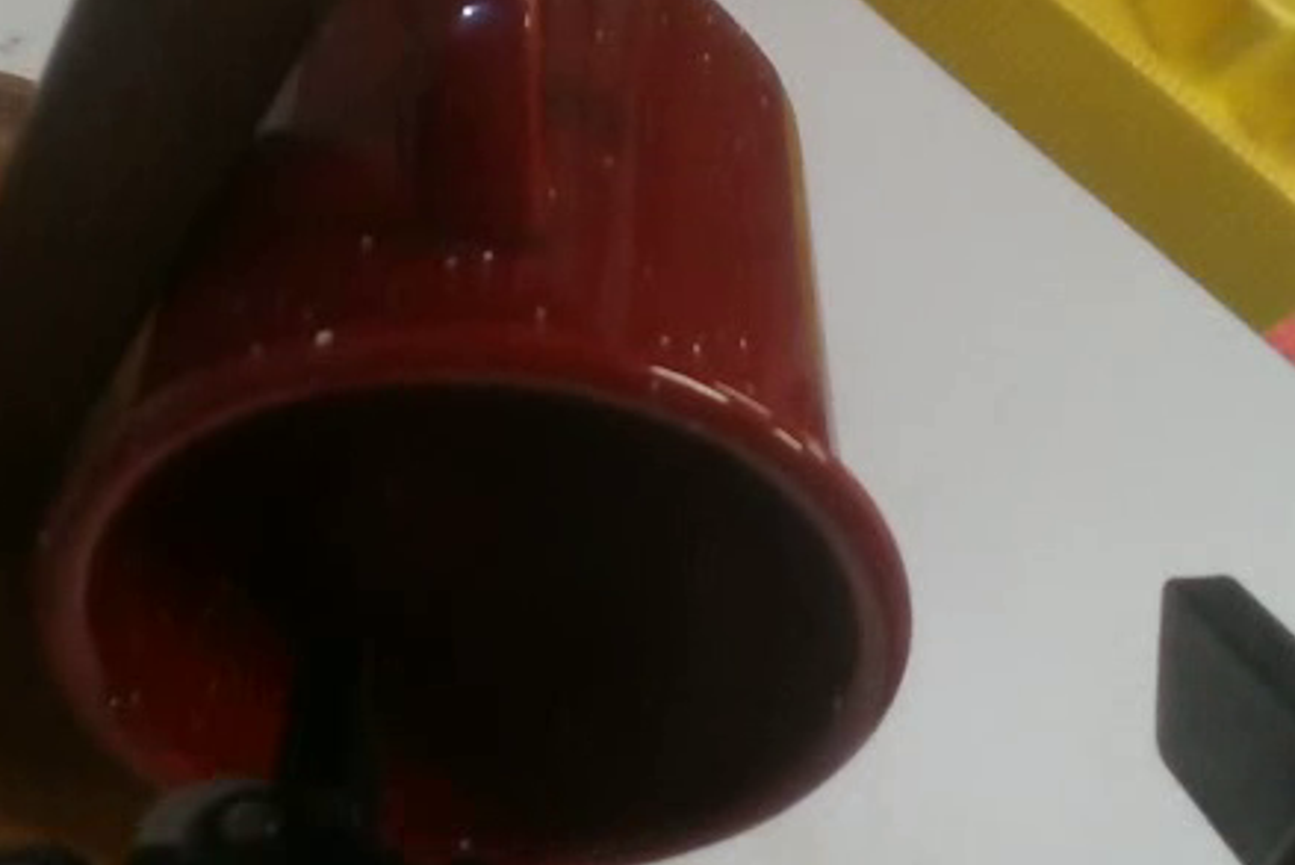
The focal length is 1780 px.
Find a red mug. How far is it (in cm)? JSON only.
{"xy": [488, 332], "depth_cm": 17.4}
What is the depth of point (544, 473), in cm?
25.0
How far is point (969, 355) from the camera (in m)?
0.42
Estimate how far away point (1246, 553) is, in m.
0.43
